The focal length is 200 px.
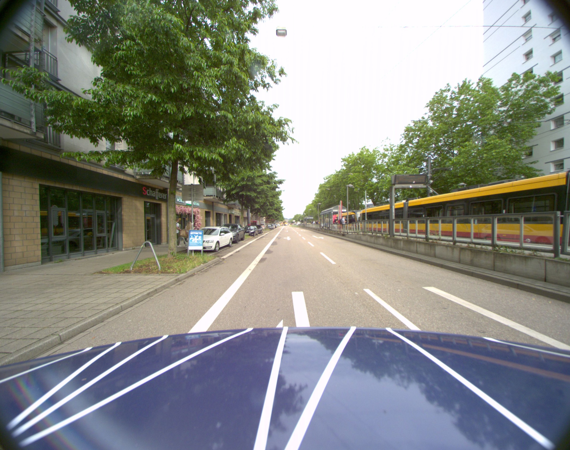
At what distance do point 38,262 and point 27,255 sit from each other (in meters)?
0.40

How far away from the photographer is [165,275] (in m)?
6.47

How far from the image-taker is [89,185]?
8912 millimetres

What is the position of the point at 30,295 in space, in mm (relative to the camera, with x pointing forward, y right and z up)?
(4673, -5967, -1601)

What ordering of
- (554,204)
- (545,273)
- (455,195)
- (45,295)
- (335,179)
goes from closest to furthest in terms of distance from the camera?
(545,273) → (45,295) → (554,204) → (455,195) → (335,179)

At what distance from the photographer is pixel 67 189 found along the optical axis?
820cm

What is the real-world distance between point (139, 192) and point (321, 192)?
6549 cm

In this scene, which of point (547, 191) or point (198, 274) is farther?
point (547, 191)

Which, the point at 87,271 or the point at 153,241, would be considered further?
the point at 153,241

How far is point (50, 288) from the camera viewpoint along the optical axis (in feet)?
17.0

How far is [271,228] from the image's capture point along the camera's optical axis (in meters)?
55.0

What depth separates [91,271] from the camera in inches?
276

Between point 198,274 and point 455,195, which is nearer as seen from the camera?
point 198,274

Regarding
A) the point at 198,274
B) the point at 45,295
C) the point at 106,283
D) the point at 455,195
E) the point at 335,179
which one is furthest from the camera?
the point at 335,179

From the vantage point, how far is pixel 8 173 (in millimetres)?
6339

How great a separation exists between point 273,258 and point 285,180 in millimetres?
15459

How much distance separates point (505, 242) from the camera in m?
10.1

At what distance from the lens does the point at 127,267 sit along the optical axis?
24.9 ft

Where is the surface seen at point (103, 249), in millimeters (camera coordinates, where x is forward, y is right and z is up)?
(11093, -10141, -1221)

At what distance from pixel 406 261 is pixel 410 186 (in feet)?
14.2

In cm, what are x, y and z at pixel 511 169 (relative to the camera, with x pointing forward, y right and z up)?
(2459, 2770, 709)

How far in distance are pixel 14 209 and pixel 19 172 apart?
1.23m

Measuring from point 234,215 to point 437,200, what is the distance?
2750 centimetres
